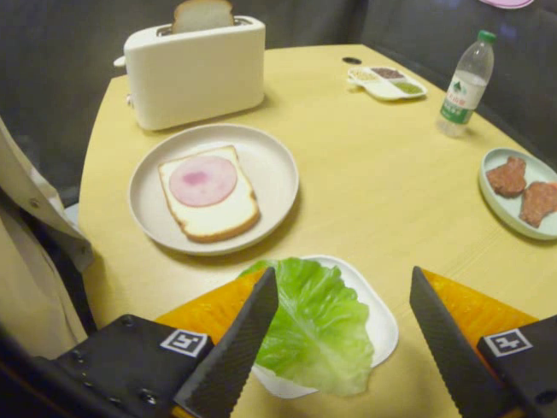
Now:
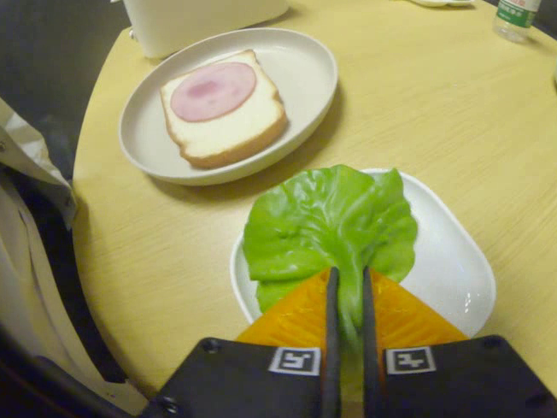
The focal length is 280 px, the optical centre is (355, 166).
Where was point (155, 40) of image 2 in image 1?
[150, 115]
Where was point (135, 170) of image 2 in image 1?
[141, 233]
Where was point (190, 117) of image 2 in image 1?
[186, 201]
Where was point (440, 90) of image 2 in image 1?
[376, 189]
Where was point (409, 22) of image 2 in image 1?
[365, 117]
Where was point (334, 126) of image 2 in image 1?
[294, 219]
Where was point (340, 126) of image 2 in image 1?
[299, 218]
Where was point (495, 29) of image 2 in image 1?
[438, 124]
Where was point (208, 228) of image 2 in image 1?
[203, 284]
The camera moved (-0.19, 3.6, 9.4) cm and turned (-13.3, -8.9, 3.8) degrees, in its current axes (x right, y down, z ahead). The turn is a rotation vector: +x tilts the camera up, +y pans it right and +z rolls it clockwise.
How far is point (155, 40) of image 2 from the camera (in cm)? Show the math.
Match in image 1: (150, 115)
Lens distortion: too large to triangulate
Estimated depth ≈ 25.8 cm
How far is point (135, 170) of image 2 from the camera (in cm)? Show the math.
Match in image 1: (141, 233)
Lens distortion: too large to triangulate
Estimated depth ≈ 19.7 cm
